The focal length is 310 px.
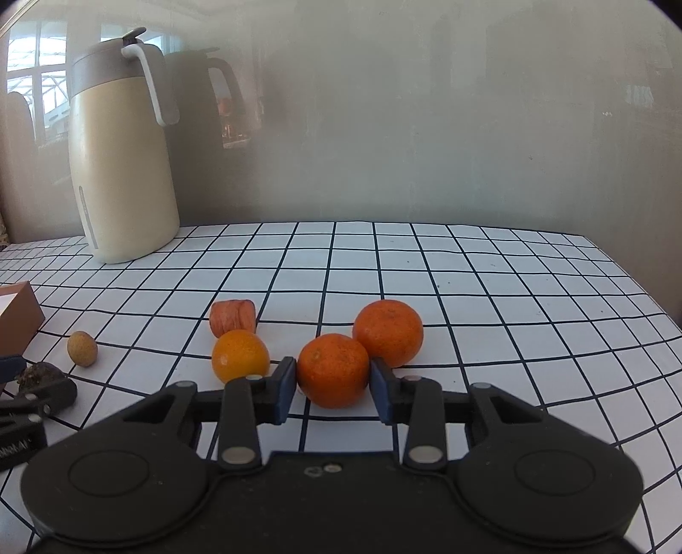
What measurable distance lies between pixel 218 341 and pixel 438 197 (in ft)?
1.134

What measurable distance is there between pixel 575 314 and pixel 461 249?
146mm

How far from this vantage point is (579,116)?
0.311m

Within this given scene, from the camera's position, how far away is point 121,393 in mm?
169

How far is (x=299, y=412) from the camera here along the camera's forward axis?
0.167 metres

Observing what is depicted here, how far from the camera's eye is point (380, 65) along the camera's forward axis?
12.60 inches

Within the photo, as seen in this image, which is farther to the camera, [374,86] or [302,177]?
[302,177]

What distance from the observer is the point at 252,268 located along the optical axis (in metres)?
0.304

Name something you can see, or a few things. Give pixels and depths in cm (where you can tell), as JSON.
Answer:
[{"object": "smaller smooth orange", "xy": [240, 356], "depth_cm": 16.7}, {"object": "white tablecloth", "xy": [490, 298], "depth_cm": 25.3}, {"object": "carrot chunk", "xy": [232, 322]}, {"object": "mandarin", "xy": [333, 369], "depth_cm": 13.5}]

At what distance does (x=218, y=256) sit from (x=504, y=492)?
1.096 feet

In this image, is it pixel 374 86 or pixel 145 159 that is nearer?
pixel 145 159

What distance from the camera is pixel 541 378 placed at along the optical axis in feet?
0.572

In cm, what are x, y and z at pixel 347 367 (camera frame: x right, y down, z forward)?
(0.6, 3.4, 13.6)

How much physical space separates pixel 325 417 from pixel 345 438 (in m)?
0.017

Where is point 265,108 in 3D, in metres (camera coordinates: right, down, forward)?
(-0.089, -0.234, 0.357)

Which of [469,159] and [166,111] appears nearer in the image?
[166,111]

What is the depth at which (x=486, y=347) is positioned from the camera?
20.3cm

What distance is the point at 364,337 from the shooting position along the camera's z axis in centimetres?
17.8
